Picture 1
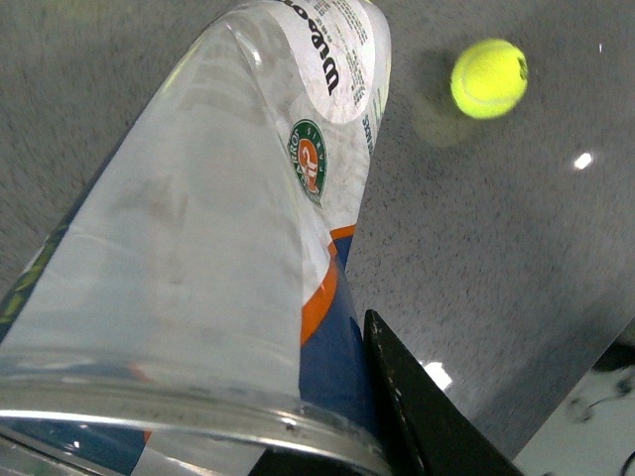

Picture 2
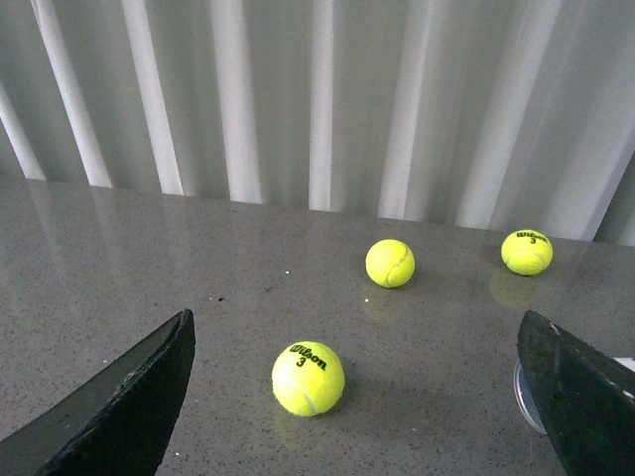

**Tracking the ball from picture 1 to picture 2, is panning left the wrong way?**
no

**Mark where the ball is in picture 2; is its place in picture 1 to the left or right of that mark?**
right

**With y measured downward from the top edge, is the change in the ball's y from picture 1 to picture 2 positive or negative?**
positive

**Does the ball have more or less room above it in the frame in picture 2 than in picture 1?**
more

